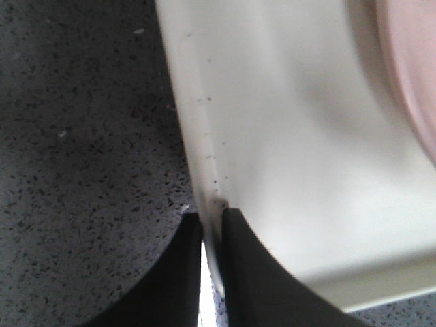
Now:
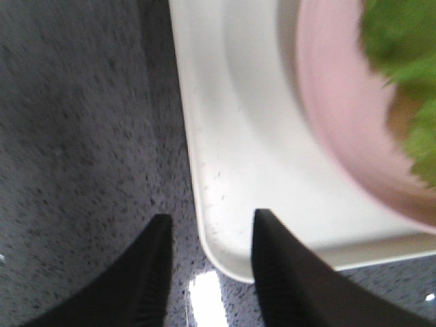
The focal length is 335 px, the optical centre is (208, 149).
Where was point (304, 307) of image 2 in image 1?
on the gripper
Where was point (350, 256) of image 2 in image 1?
[384, 282]
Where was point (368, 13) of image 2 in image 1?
out of view
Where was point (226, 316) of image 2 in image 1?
out of view
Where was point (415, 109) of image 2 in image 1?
out of view
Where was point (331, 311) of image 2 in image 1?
on the gripper
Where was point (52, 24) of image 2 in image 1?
out of view
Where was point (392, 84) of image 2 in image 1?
out of view
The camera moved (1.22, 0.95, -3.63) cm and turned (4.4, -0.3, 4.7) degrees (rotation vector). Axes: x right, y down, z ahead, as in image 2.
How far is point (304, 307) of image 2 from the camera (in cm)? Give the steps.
Match in image 1: it moves with the camera, so can't triangulate
Estimated depth ≈ 6.5 cm
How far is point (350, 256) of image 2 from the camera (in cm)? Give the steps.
Match in image 1: (384, 282)
Lens distortion: small
Corrected for the turn = (384, 282) rotated by (-4.4, 0.3, -4.7) degrees = (404, 297)
Disparity in x = 404 - 350 = 54 px
Pixels from centre = 404 - 208 = 196 px
Depth = (focal length × move right - pixels from centre × move ahead) / disparity = (335 × 1.22 - 196 × (-3.63)) / 54 = (408.7 - (-711.48)) / 54 = 1120.18 / 54 = 20.7 cm
